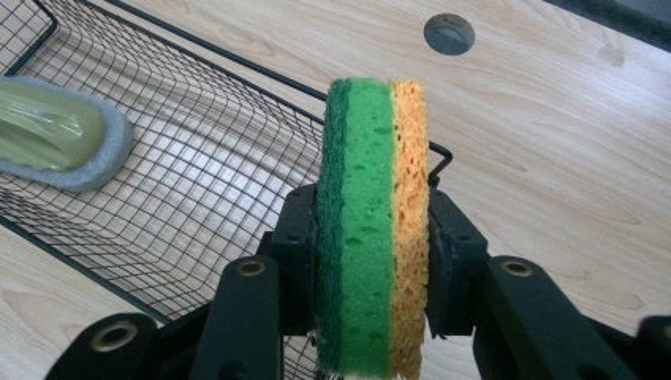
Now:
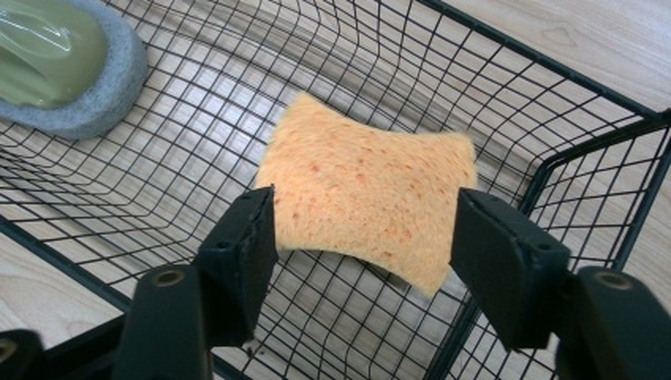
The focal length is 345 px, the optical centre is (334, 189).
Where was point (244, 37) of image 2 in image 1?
[203, 119]
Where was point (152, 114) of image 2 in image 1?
[135, 174]
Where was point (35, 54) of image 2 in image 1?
[58, 137]
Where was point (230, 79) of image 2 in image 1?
[192, 149]
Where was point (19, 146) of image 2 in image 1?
[36, 198]
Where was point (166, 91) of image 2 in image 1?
[146, 157]
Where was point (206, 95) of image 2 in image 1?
[175, 160]
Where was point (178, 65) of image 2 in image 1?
[155, 139]
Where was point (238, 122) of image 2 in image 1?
[197, 179]
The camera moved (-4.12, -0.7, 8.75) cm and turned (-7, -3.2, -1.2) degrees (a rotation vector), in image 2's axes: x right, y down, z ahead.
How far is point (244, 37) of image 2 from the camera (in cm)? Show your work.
Match in image 1: (203, 119)
Lens distortion: small
Without the rotation = (203, 119) rotated by (7, 3.2, 1.2) degrees = (223, 73)
Disparity in y = 73 - 37 = 36 px
Pixels from centre = 73 - 189 = -116 px
Depth = (focal length · move down - pixels from centre · move ahead) / disparity = (345 · (-0.7) - (-116) · 8.75) / 36 = (-241.5 - (-1015)) / 36 = 773.5 / 36 = 21.5 cm
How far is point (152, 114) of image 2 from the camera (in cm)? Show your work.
Match in image 1: (135, 174)
Lens distortion: small
Without the rotation = (135, 174) rotated by (7, 3.2, 1.2) degrees = (158, 128)
Disparity in y = 128 - 114 = 14 px
Pixels from centre = 128 - 189 = -61 px
Depth = (focal length · move down - pixels from centre · move ahead) / disparity = (345 · (-0.7) - (-61) · 8.75) / 14 = (-241.5 - (-533.75)) / 14 = 292.25 / 14 = 20.9 cm
